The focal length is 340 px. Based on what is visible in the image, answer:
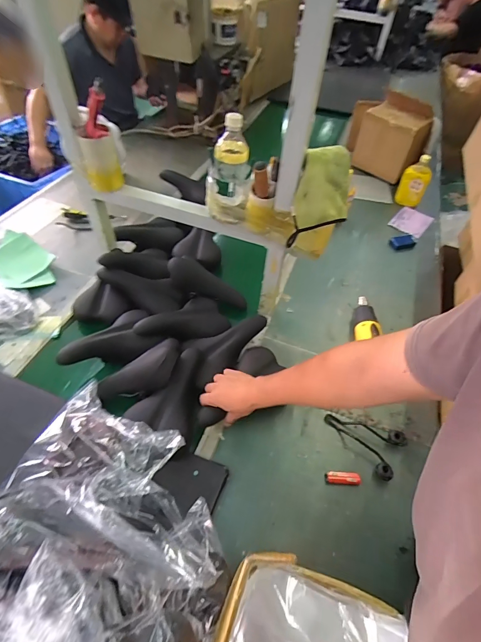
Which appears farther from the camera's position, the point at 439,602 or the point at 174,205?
the point at 174,205

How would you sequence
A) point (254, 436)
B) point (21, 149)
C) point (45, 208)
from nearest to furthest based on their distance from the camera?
point (254, 436) < point (45, 208) < point (21, 149)

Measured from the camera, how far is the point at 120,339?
0.860 meters

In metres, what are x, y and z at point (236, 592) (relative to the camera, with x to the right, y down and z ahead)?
(-0.005, 0.358, 0.450)

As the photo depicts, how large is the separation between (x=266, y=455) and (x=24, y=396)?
0.599 meters

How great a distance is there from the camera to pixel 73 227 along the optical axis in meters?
1.248

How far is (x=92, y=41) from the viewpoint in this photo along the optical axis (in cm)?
177.1

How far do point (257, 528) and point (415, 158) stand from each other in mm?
1585

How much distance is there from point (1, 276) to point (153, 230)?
491 millimetres

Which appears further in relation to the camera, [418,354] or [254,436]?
[254,436]

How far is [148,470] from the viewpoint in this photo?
634mm

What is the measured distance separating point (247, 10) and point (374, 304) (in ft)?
5.909

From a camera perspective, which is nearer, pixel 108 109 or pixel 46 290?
pixel 46 290

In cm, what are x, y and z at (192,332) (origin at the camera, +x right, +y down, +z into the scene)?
(-12.7, 3.2, 91.7)

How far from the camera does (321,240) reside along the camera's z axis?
820 millimetres

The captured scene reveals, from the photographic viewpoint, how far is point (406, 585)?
25.27 inches

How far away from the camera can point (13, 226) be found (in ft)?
4.338

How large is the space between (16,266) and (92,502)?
86.1cm

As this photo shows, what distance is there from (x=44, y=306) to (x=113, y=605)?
2.573 feet

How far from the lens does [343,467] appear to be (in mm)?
771

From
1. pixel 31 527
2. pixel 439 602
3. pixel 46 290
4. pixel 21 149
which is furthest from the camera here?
pixel 21 149

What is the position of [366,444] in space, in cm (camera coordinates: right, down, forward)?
(29.7, 29.1, 80.2)

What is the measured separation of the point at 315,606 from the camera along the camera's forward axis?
0.559 m
